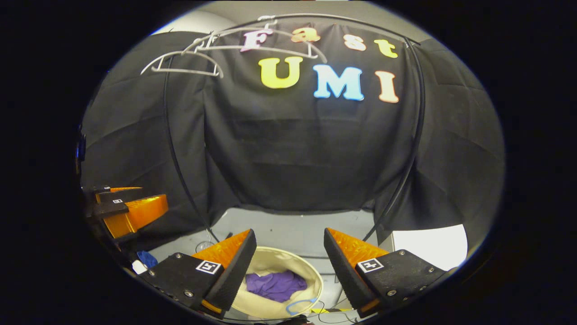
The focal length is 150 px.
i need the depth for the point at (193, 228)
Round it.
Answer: About 106 cm from the camera.
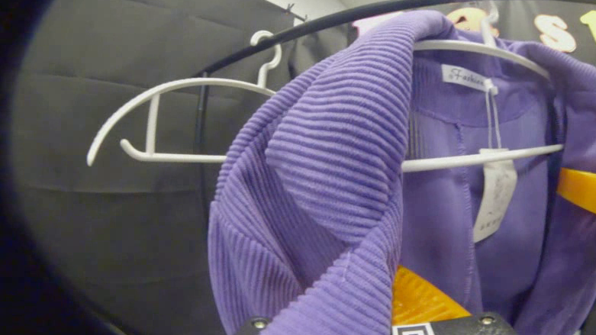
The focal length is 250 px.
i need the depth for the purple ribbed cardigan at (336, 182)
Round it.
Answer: About 8 cm from the camera.
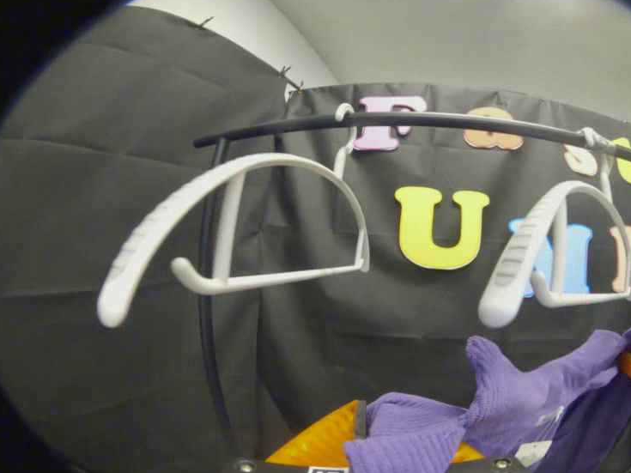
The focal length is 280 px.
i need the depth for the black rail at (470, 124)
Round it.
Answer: About 23 cm from the camera.
